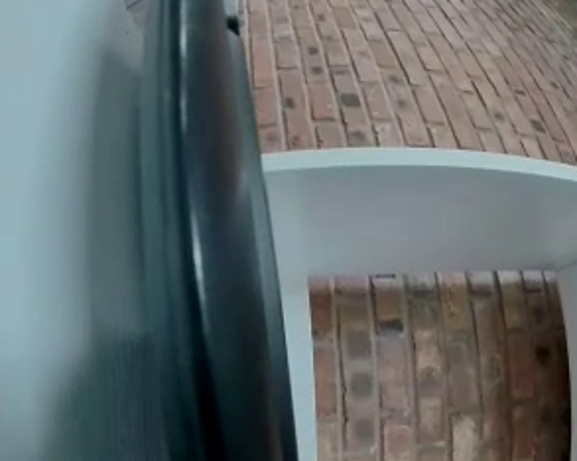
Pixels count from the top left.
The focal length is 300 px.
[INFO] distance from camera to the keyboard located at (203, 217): 7.1 cm.
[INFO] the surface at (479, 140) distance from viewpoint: 61.2 cm.
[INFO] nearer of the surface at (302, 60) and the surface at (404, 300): The surface at (404, 300).
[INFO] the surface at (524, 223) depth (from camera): 27.1 cm.
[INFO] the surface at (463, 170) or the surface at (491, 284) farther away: The surface at (491, 284).
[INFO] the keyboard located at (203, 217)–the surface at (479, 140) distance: 71.6 cm.
